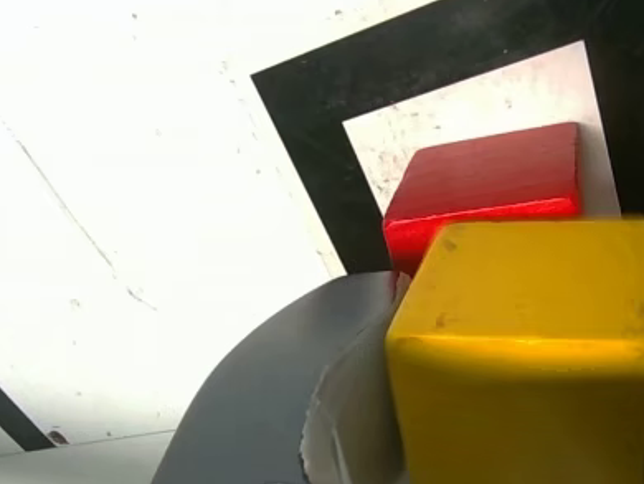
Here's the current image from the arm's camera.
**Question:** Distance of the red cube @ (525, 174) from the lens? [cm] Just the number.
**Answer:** 13.6

